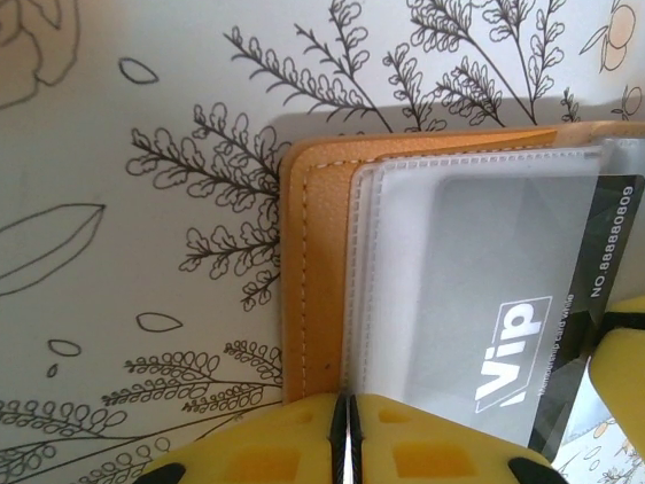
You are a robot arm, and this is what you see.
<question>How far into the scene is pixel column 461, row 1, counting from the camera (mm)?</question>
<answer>Its depth is about 77 mm.</answer>
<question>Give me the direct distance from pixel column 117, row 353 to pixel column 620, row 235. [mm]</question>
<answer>I get 107 mm.</answer>
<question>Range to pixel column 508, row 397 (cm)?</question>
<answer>I'd say 10.7 cm.</answer>
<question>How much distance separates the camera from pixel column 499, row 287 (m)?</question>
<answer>Looks like 0.092 m.</answer>
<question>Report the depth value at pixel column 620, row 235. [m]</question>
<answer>0.100 m, roughly.</answer>
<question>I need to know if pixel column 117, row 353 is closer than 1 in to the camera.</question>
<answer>no</answer>
